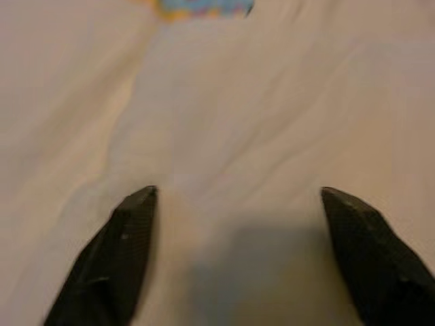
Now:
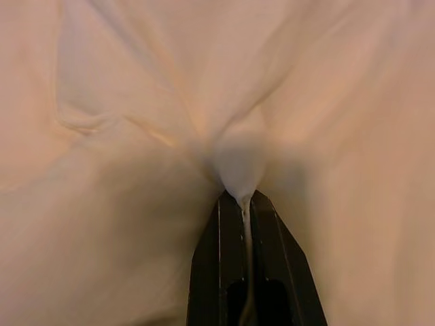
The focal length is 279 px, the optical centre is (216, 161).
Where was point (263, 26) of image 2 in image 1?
[314, 112]
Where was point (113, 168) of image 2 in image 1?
[236, 238]
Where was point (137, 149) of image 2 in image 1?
[250, 219]
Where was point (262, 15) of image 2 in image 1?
[312, 106]
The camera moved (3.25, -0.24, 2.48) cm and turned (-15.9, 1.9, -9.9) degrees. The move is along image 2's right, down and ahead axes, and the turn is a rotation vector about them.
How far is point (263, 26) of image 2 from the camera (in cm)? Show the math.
In image 1: (314, 112)
Lens distortion: small
Without the rotation = (314, 112) rotated by (15.9, -1.9, 9.9) degrees = (326, 46)
Shift in x = 326 − 263 = 63 px
Pixels from centre = 326 − 216 = 110 px
Depth = (focal length × move right − pixels from centre × move ahead) ÷ shift = (279 × 3.25 − 110 × 2.48) ÷ 63 = (906.75 − 272.8) ÷ 63 = 633.95 ÷ 63 = 10.1 cm
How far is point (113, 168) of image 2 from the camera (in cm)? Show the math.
In image 1: (236, 238)
Lens distortion: small
Without the rotation = (236, 238) rotated by (15.9, -1.9, 9.9) degrees = (220, 160)
Shift in x = 220 − 113 = 107 px
Pixels from centre = 220 − 216 = 4 px
Depth = (focal length × move right − pixels from centre × move ahead) ÷ shift = (279 × 3.25 − 4 × 2.48) ÷ 107 = (906.75 − 9.92) ÷ 107 = 896.83 ÷ 107 = 8.4 cm
